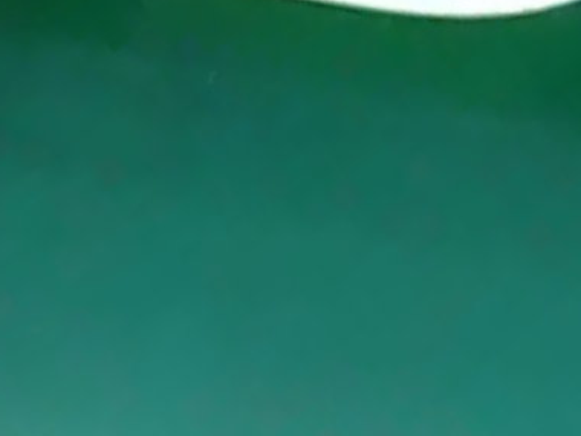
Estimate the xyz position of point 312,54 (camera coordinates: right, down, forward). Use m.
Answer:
(0.009, -0.067, 0.405)

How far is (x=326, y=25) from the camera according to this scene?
15.76 inches

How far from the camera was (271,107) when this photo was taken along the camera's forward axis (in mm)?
414

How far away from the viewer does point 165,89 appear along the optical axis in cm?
40.7

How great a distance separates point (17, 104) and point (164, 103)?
0.058 m

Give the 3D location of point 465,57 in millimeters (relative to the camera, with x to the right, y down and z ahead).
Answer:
(70, -64, 397)

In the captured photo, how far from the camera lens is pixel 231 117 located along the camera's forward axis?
41.5 centimetres

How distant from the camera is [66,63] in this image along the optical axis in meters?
0.403

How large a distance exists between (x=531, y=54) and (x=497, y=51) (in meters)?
0.013

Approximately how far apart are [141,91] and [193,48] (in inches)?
1.08

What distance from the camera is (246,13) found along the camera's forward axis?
39.8 cm

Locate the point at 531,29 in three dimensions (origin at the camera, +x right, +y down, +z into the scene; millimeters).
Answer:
(96, -75, 391)

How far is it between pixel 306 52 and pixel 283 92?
1.9 centimetres

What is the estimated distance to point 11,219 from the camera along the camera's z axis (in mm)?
426

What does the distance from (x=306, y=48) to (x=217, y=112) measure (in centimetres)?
4.5

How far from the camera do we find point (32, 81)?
15.96 inches

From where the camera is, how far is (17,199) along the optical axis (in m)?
0.422

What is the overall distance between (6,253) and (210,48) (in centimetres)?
12.2
